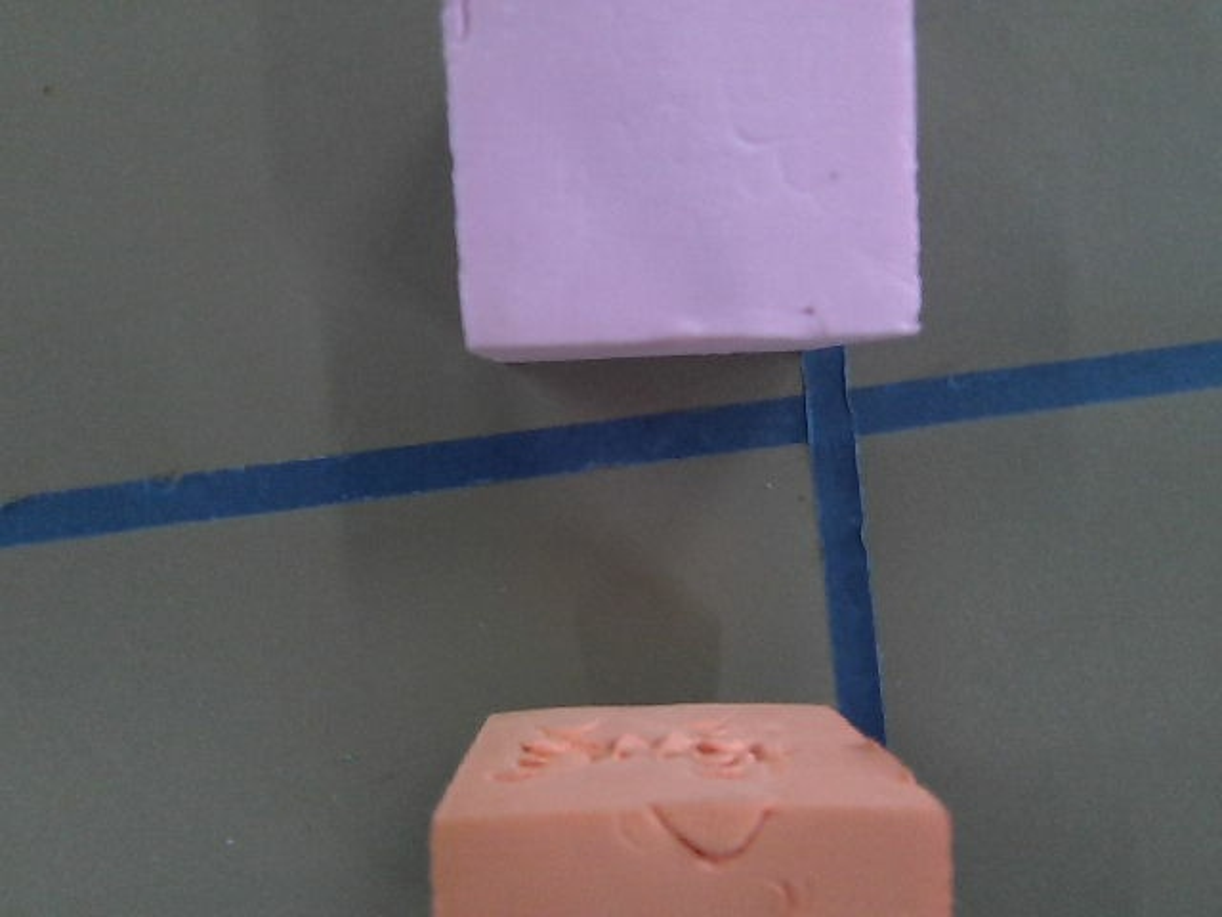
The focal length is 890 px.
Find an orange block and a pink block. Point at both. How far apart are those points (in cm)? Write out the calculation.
Orange block: pixel (688, 820), depth ~ 10.7 cm
Pink block: pixel (684, 172), depth ~ 11.8 cm
Difference across the image ~ 8.2 cm
Depth difference = 11.8 - 10.7 = 1.1 cm
Straight-line distance = sqrt(difference across the image**2 + depth difference**2) = sqrt(8.2**2 + 1.1**2) = 8.3 cm
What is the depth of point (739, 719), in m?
0.151
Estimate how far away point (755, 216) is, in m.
0.119
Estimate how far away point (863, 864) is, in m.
0.107
